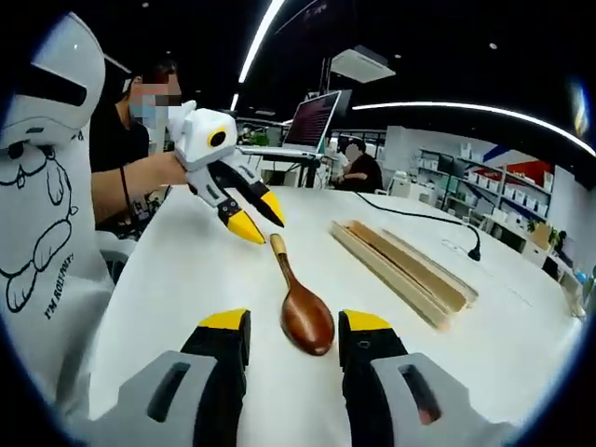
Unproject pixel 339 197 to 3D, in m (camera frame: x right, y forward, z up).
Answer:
(0.137, 0.609, 0.080)

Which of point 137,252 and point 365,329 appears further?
point 137,252

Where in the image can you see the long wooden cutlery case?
[400, 265]

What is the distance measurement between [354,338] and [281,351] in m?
0.07

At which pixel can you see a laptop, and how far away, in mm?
[312, 121], 663 mm

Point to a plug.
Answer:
(474,251)

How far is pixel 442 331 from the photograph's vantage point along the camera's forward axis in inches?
5.05

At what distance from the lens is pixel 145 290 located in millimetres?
129

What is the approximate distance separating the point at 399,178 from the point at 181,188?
351.5 cm

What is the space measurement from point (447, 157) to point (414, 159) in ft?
6.29

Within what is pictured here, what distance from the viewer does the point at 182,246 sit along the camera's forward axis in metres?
0.21

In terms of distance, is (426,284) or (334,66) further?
(334,66)

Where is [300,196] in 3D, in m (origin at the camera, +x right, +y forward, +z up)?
(0.012, 0.550, 0.076)

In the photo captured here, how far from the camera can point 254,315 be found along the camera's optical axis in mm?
140

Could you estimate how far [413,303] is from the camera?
166 millimetres

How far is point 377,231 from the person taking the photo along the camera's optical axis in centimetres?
36.8

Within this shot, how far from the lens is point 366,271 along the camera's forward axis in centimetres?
22.6

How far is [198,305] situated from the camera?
0.442 ft

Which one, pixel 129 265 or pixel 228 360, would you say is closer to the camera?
pixel 228 360

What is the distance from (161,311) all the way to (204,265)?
75 mm
